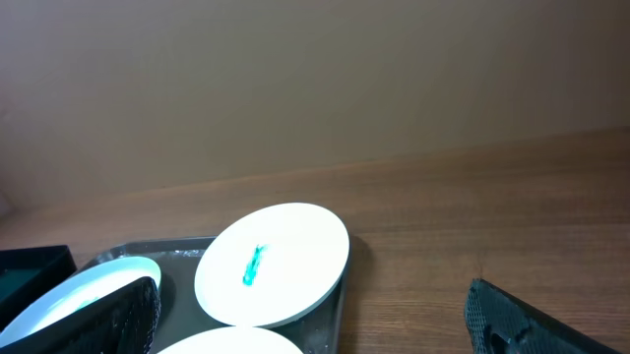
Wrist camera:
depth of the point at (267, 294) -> 0.346m
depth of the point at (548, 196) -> 0.404m
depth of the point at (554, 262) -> 0.312m
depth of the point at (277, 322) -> 0.293m
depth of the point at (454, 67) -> 0.514m
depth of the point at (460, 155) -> 0.553m
